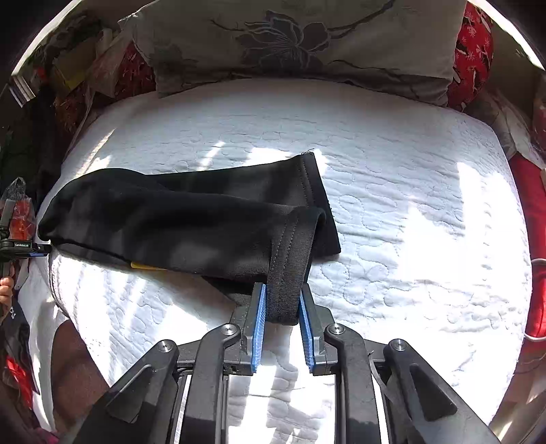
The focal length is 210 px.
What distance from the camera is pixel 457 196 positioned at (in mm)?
160

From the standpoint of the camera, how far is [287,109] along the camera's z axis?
0.247 m

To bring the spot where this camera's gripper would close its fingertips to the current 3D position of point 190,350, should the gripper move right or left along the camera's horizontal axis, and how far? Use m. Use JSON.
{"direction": "left", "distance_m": 0.035}

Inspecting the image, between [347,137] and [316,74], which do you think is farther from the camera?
[316,74]

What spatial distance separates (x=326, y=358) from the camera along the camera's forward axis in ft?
0.210

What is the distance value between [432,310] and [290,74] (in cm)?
40.7

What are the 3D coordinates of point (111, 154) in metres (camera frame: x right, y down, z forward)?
(-0.318, -0.152, 0.285)

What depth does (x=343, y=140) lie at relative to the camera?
0.209m

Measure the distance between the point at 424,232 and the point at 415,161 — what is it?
0.286ft

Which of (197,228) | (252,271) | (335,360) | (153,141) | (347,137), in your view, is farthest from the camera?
(153,141)

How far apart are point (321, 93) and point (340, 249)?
0.248m

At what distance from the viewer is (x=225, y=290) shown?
15.1cm

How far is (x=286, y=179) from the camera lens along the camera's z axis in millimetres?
188

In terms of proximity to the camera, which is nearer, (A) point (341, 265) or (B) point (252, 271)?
(B) point (252, 271)

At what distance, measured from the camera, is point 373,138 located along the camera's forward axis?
8.11 inches

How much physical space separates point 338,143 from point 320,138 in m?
0.021

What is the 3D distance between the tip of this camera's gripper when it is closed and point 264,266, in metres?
0.019

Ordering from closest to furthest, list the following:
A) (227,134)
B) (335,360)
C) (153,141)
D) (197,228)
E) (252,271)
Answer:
(335,360)
(252,271)
(197,228)
(227,134)
(153,141)

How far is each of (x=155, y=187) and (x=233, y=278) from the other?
151mm

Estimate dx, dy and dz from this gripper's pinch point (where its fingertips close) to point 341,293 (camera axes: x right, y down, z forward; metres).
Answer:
(0.048, 0.009, 0.023)

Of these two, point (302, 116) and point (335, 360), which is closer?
point (335, 360)

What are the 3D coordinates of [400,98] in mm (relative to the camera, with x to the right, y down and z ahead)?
(198, -219, 243)

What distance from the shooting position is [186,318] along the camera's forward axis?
165 mm

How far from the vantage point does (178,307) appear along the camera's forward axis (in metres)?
0.170

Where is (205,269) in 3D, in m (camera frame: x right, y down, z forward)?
(-0.052, 0.026, 0.144)

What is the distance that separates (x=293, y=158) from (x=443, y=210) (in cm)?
16.0

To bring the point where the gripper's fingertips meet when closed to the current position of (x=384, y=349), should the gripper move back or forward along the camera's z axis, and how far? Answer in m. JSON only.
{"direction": "back", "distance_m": 0.064}
